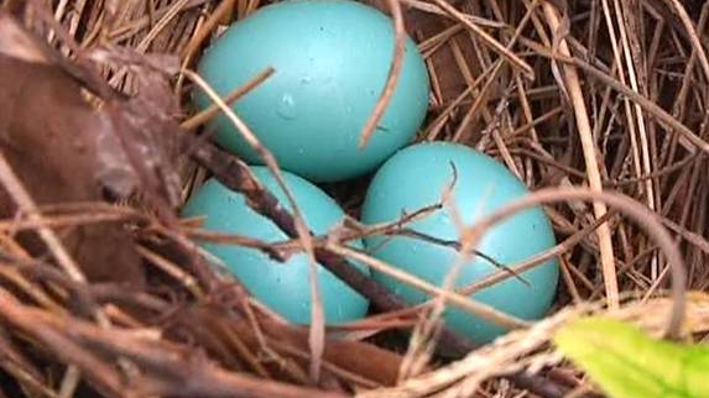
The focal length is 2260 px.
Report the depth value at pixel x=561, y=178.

296 millimeters

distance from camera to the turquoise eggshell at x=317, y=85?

272 millimeters

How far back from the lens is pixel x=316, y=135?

274 millimeters

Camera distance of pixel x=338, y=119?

274 millimeters

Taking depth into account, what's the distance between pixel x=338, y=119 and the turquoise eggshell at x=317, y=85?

5 millimeters

